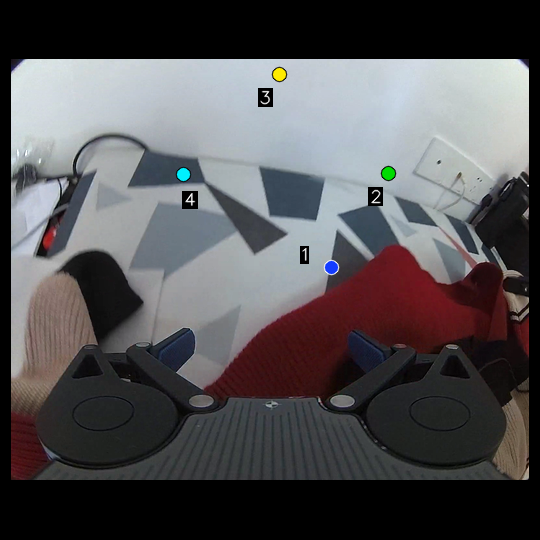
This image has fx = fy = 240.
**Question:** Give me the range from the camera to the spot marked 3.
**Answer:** 0.229 metres

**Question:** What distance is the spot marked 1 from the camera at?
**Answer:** 0.264 metres

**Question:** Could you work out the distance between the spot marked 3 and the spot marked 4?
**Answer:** 0.187 metres

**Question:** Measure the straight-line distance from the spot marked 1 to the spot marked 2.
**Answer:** 0.246 metres

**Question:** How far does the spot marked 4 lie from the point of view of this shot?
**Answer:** 0.290 metres

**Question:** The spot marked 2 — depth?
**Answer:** 0.366 metres

